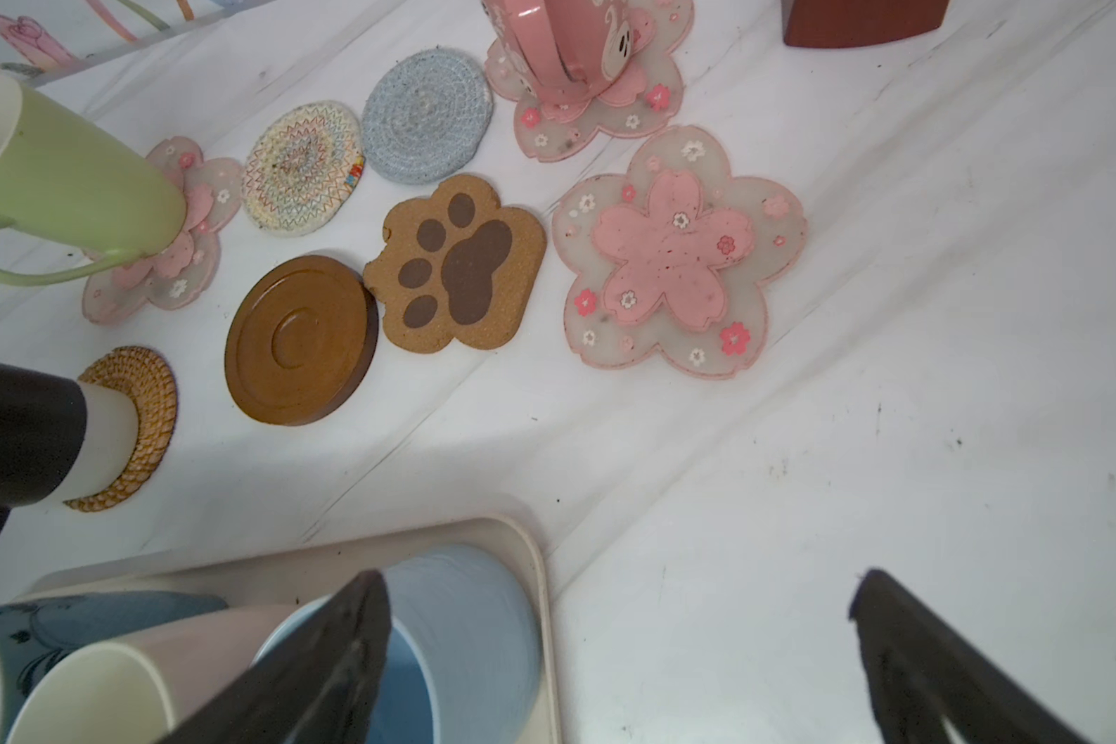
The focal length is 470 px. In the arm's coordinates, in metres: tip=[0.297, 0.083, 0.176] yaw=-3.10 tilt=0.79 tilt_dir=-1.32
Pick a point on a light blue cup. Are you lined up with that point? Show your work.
Light blue cup: pixel (463, 631)
Going straight down, the gripper lands at: (676, 527)
Error right in the image: about -0.087 m
Error up in the image: about -0.034 m
Image right, in the arm's axes = (cos(yaw), sin(yaw)) = (cos(-3.10), sin(-3.10)) = (-0.999, -0.042)
Image up, in the arm's axes = (-sin(yaw), cos(yaw)) = (0.042, -0.999)
Move = error right * image right + error up * image up = -0.087 * (-0.999, -0.042) + (-0.034) * (0.042, -0.999) = (0.085, 0.038) m
Goal = tip + move = (0.297, 0.083) + (0.085, 0.038) = (0.382, 0.121) m
Distance to move = sqrt(0.085^2 + 0.038^2) = 0.093 m
Lined up (within 0.02 m)? 0.093 >= 0.02, so no
